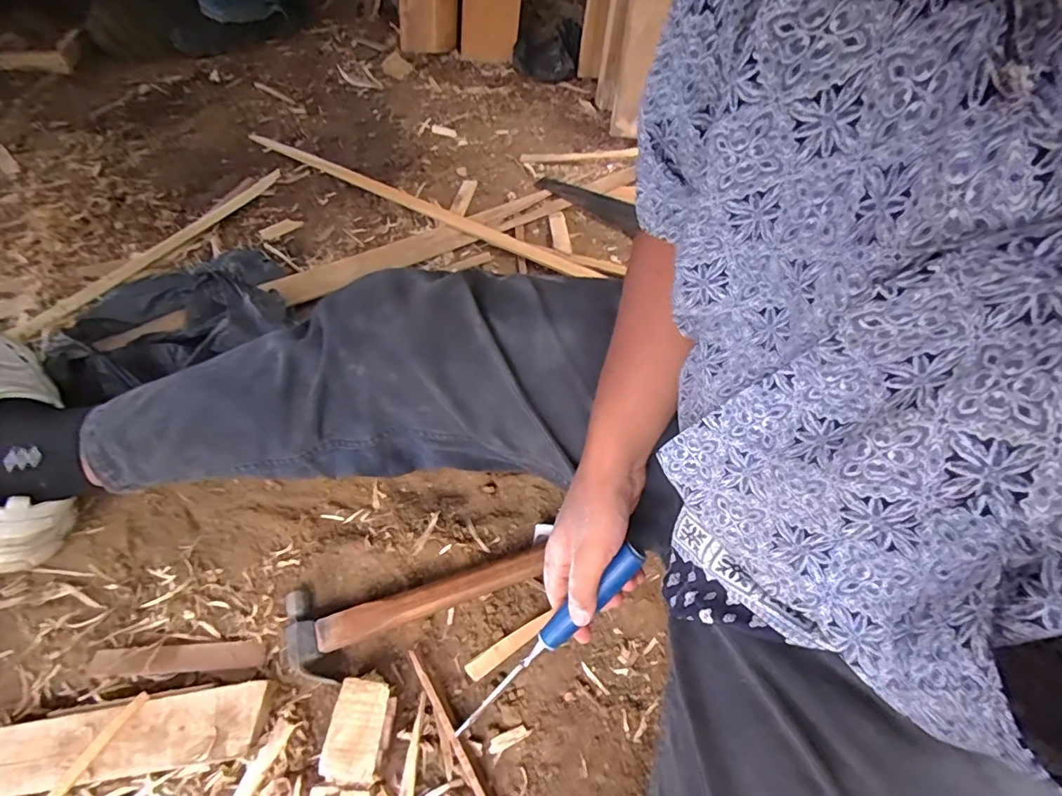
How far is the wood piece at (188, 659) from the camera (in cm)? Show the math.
Edges: (88, 665), (266, 653)
Real size ≈ 16.8 cm
Size in the image = √((266 − 88)² + (665 − 653)²) = 178 px
Focal length ≈ 520 px
Depth = focal length × real size / size in the image = 520 × 16.8 / 178 = 49.1 cm
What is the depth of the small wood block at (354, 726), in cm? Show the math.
Edges: (372, 680), (341, 786)
Real size ≈ 9.5 cm
Size in the image = √((372 − 341)² + (786 − 680)²) = 110 px
Depth = focal length × real size / size in the image = 520 × 9.5 / 110 = 44.9 cm
